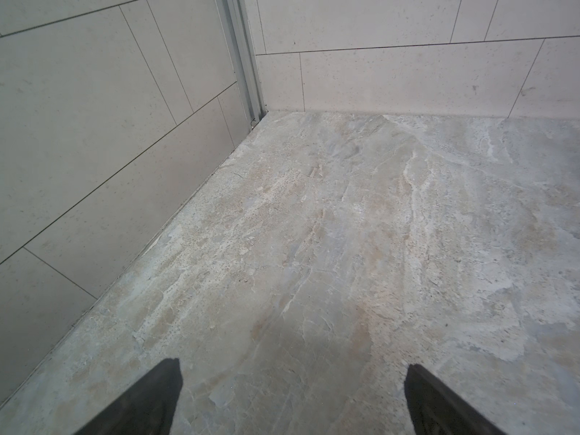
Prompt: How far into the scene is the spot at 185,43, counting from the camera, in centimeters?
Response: Depth: 34.4cm.

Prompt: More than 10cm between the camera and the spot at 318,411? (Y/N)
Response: Y

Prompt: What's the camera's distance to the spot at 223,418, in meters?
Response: Around 0.145m.

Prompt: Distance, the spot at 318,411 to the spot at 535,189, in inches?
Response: ~10.7in

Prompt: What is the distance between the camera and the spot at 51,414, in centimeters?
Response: Close to 16.2cm.

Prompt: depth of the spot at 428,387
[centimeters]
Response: 7.7cm from the camera.

